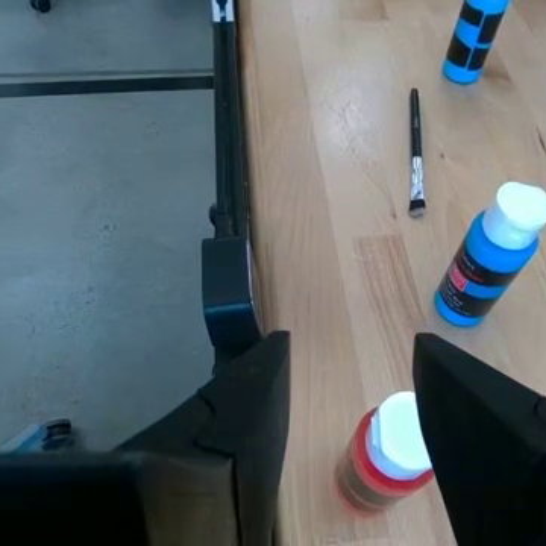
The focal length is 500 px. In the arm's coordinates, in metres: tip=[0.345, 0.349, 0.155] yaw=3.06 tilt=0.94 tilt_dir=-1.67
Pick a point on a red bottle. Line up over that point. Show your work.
Red bottle: at (389, 449)
Going straight down, the gripper lands at: (328, 488)
Error right in the image ~ 0.015 m
Error up in the image ~ -0.004 m
Image right, in the arm's axes = (cos(yaw), sin(yaw)) = (cos(3.06), sin(3.06)) = (-0.997, 0.082)
Image up, in the arm's axes = (-sin(yaw), cos(yaw)) = (-0.082, -0.997)
Move = error right * image right + error up * image up = 0.015 * (-0.997, 0.082) + (-0.004) * (-0.082, -0.997) = (-0.015, 0.005) m
Target = tip + move = (0.345, 0.349) + (-0.015, 0.005) = (0.330, 0.354) m
Distance to move = sqrt((-0.015)**2 + 0.005**2) = 0.016 m
Lined up before moving (within 0.02 m)? 0.016 < 0.02, so yes
